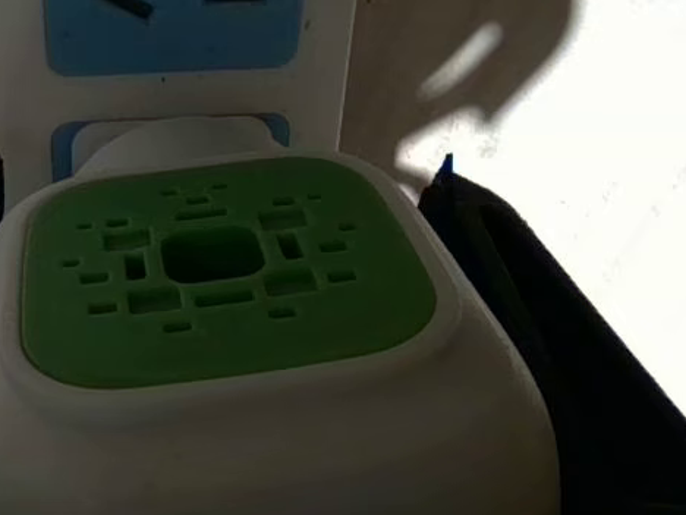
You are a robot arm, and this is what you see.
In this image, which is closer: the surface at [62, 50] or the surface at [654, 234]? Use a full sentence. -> Between the surface at [62, 50] and the surface at [654, 234], the one closer to the camera is the surface at [62, 50].
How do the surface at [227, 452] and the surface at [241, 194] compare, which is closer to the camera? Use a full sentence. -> Comparing the surface at [227, 452] and the surface at [241, 194], the smaller distance from the camera belongs to the surface at [227, 452].
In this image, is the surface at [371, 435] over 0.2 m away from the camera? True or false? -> false
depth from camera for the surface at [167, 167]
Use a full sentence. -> The range from the camera to the surface at [167, 167] is 0.092 m.
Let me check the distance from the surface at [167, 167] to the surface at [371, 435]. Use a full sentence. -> The surface at [167, 167] and the surface at [371, 435] sit about 0.035 m from each other.
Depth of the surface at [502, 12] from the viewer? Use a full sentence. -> Relative to the camera, the surface at [502, 12] sits at a depth of 0.181 m.
